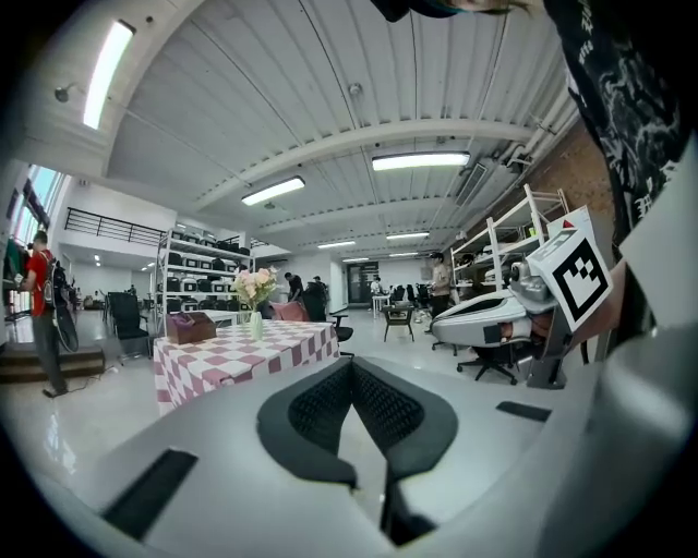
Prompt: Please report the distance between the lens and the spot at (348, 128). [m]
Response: 1.557 m

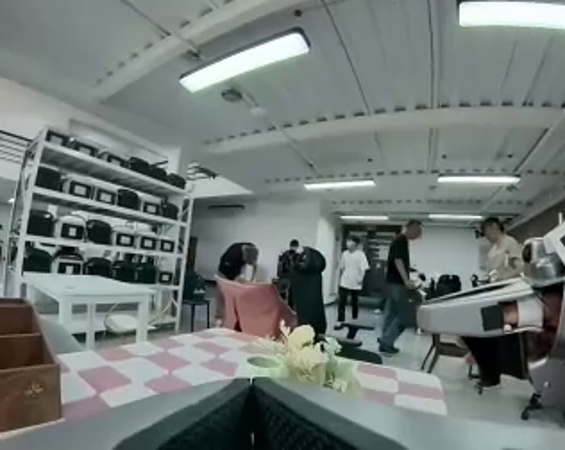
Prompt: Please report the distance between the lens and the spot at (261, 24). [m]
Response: 1.930 m

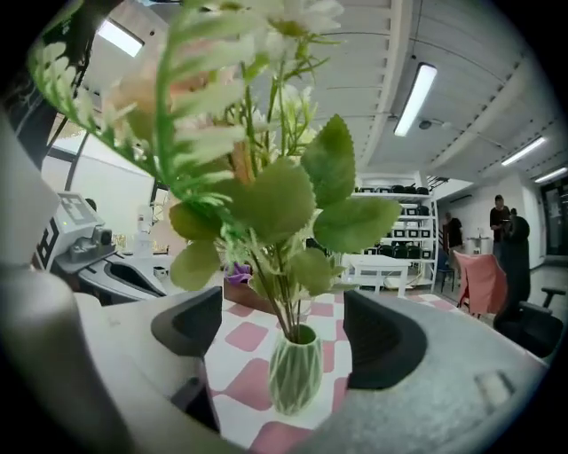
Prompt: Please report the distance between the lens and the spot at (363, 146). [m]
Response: 2.324 m

